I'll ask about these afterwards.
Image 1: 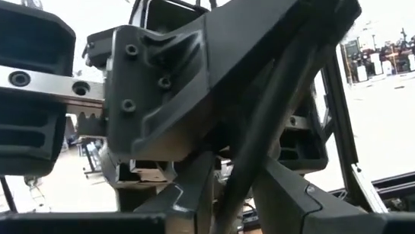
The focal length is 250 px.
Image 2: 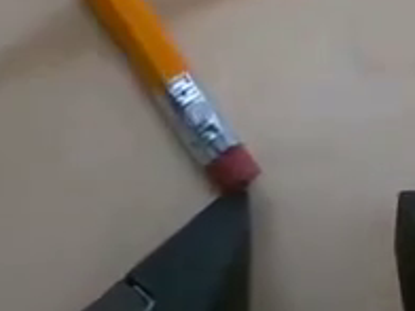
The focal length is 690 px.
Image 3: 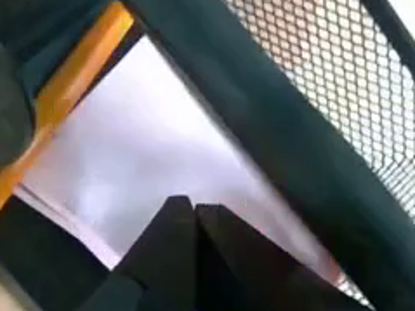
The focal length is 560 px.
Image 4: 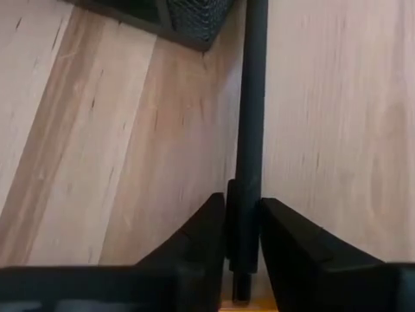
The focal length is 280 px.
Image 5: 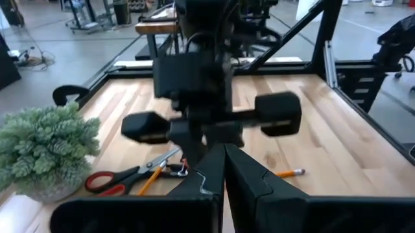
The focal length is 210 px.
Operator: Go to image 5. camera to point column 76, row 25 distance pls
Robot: 484.8 centimeters.
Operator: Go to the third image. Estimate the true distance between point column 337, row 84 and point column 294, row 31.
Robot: Somewhere around 2.0 centimeters.
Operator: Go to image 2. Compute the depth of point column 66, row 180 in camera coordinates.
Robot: Maybe 11.1 centimeters.
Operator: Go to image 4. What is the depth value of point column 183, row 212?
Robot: 9.4 centimeters or so.
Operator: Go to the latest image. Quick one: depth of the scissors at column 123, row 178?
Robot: 35.2 centimeters, roughly.
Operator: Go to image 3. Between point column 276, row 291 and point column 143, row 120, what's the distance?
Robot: Around 7.5 centimeters, point to point.
